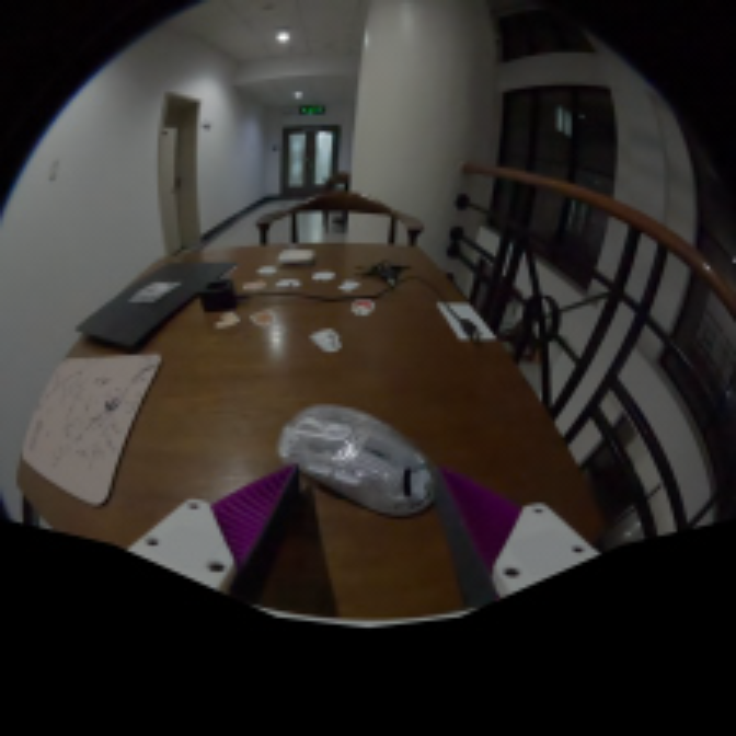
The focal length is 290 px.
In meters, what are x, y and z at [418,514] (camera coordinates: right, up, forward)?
(0.039, -0.113, 0.198)

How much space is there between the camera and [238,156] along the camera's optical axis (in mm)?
3599

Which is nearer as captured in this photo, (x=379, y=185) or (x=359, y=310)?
(x=359, y=310)

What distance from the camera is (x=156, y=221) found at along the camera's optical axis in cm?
193.4

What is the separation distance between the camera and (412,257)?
62.3 centimetres

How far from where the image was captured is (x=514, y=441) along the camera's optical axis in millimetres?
243

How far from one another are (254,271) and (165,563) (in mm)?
540

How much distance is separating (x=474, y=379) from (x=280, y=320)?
25.8 centimetres

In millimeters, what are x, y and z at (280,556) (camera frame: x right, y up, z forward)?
(-58, -126, 153)

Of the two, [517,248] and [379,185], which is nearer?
[517,248]

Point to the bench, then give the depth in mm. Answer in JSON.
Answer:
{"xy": [231, 412], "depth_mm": 246}

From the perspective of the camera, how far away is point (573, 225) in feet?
10.529

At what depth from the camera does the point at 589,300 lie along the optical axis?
0.606 meters

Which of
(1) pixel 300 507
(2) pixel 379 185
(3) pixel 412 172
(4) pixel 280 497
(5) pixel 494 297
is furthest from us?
(2) pixel 379 185

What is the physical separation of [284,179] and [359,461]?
7.373 metres

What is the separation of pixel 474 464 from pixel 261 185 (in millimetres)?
7151

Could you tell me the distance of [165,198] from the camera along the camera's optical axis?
2.248m

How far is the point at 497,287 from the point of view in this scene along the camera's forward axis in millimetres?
1066
